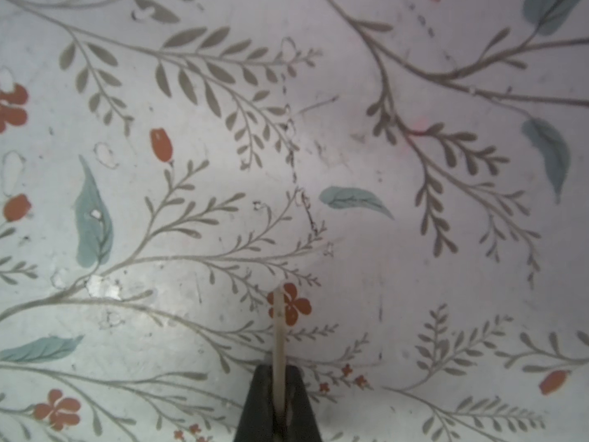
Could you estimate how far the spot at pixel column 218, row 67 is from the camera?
8.1 cm
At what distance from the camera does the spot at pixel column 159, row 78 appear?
8.0 cm
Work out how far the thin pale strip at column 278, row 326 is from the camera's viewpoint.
9.3 cm
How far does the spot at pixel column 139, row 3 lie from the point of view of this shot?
7.7 cm
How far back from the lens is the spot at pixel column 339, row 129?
8.7 cm
